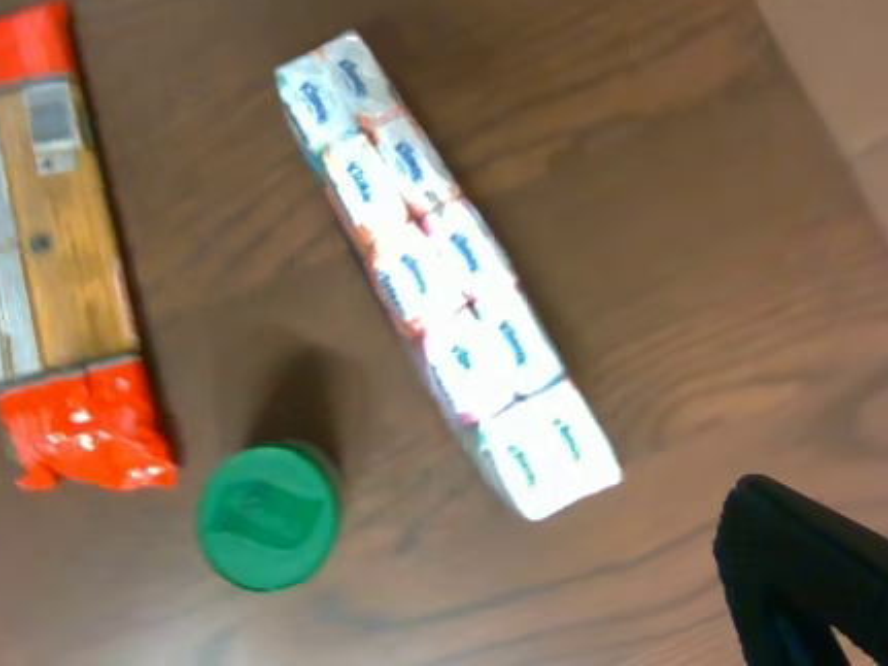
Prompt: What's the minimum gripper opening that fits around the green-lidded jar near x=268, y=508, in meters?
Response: 0.065 meters

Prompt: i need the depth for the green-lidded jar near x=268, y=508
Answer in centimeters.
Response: 31.1 centimeters

